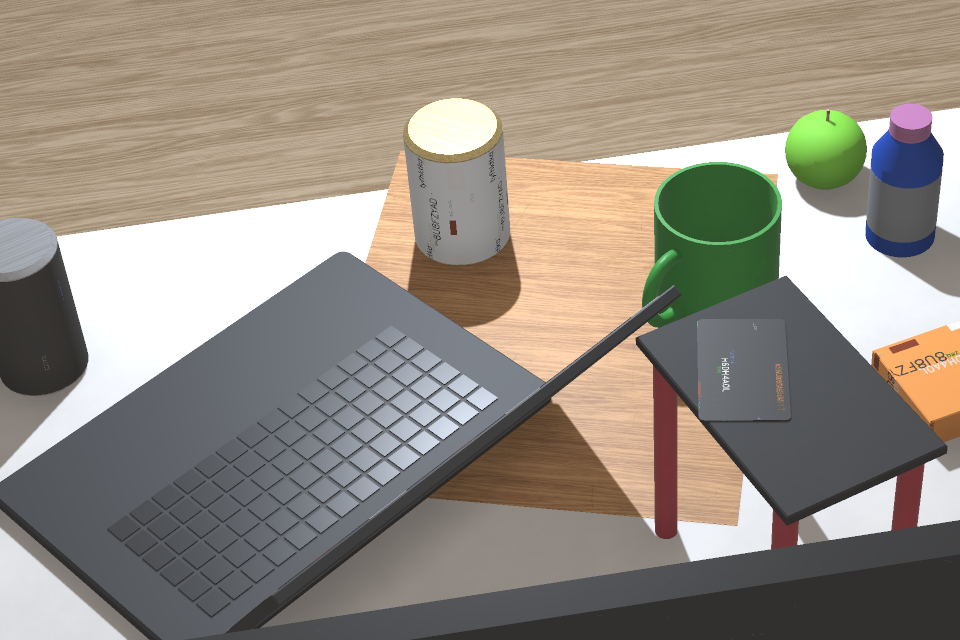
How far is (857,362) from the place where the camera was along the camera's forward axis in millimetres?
1275

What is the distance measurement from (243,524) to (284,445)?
7.5cm

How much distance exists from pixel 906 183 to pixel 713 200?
140 mm

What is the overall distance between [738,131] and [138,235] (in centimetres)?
144.9

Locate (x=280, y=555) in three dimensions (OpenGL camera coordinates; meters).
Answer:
(-0.132, -0.156, -1.403)

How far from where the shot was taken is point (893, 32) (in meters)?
3.100

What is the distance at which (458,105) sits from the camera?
1582 millimetres

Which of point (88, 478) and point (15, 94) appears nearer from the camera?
point (88, 478)

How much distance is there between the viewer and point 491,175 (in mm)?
1565

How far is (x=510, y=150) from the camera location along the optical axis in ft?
9.713

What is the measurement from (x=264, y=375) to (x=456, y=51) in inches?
65.75

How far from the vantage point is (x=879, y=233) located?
158.7 centimetres

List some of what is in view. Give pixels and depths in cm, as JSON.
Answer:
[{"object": "mug", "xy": [713, 217], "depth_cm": 157.3}, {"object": "can", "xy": [457, 181], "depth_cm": 155.4}]

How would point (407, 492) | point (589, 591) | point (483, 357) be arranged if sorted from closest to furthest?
point (589, 591), point (407, 492), point (483, 357)

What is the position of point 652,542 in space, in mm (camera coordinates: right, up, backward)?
(115, -148, -1408)

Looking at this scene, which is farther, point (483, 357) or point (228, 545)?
point (483, 357)

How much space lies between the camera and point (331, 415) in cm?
149.4

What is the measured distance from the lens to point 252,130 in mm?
3031
